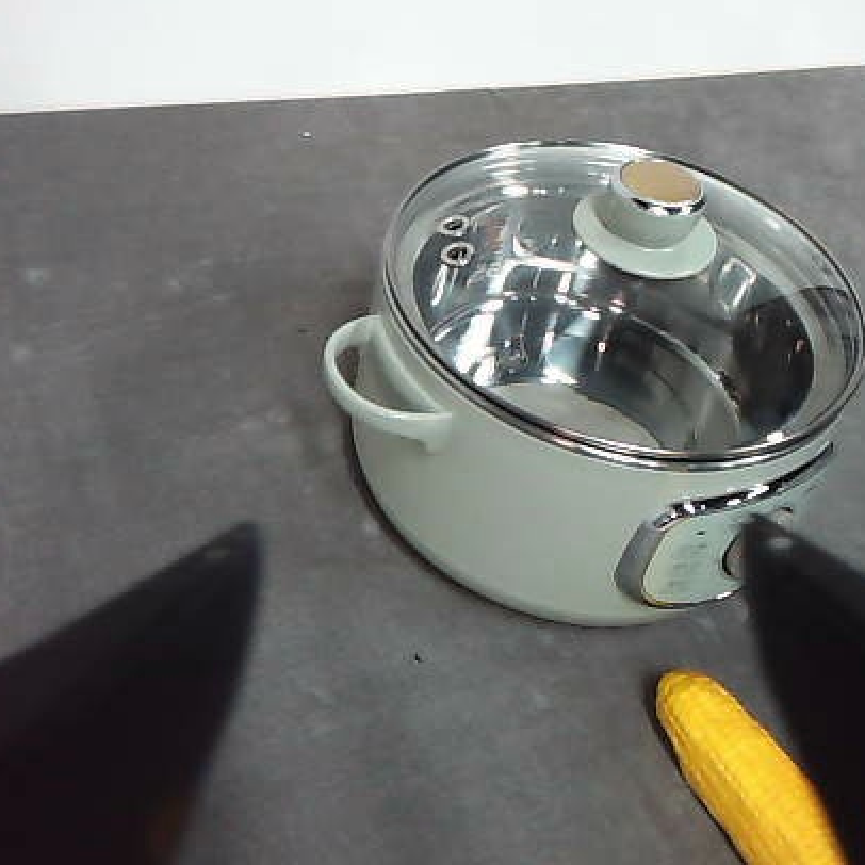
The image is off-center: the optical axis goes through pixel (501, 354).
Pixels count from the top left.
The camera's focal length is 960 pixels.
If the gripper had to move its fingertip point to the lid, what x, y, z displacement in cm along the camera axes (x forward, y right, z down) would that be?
42.5, 13.4, -3.3
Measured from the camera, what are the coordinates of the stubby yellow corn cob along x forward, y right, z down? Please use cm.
40.5, 10.1, 17.7
